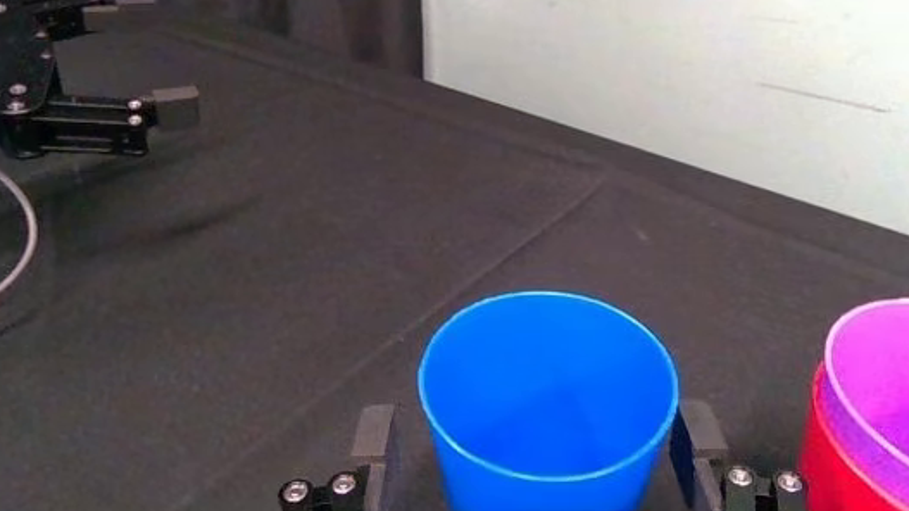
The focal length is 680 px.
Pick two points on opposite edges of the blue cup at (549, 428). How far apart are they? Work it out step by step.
Actual size ≈ 5.8 cm
Endpoints: (432, 435), (673, 422)
Size in the image = √((673 - 432)² + (435 - 422)²) = 241 px
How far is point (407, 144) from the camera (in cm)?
45.8
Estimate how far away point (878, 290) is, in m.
0.326
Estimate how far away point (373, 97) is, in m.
0.528
